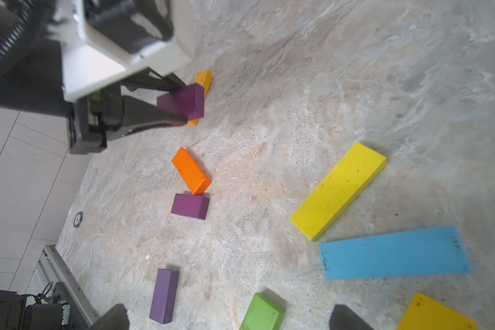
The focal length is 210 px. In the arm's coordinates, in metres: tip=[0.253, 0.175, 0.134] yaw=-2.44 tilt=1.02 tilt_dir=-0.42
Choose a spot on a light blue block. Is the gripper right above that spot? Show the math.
Light blue block: pixel (394, 253)
Going straight down, the gripper lands at: (308, 303)
Error right in the image ≈ 0.072 m
Error up in the image ≈ 0.034 m
Image right, in the arm's axes = (cos(yaw), sin(yaw)) = (cos(-2.44), sin(-2.44)) = (-0.764, -0.645)
Image up, in the arm's axes = (-sin(yaw), cos(yaw)) = (0.645, -0.764)
Move = error right * image right + error up * image up = 0.072 * (-0.764, -0.645) + 0.034 * (0.645, -0.764) = (-0.033, -0.072) m
New position = tip + move = (0.253, 0.175) + (-0.033, -0.072) = (0.220, 0.103) m
Length of the move = sqrt((-0.033)^2 + (-0.072)^2) = 0.079 m
Lined up (within 0.02 m)? 0.079 >= 0.02, so no
